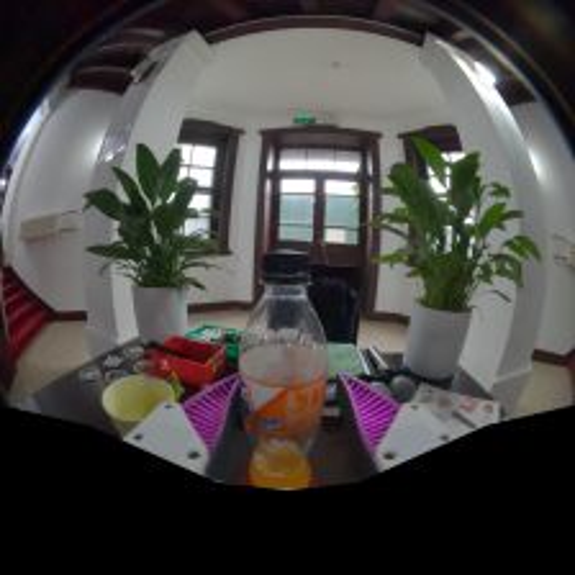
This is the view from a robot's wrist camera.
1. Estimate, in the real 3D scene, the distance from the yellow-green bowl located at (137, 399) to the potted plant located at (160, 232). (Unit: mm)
Approx. 360 millimeters
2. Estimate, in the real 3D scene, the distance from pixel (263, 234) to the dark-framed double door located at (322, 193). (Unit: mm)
Approx. 1199 millimeters
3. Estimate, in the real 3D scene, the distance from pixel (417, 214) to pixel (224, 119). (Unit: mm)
Approx. 3836 millimeters
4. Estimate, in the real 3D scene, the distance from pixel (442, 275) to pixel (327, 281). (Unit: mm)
Approx. 528 millimeters
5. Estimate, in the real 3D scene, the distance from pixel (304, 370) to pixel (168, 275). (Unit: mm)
Approx. 508 millimeters
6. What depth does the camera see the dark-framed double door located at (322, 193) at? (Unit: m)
Approx. 3.450 meters
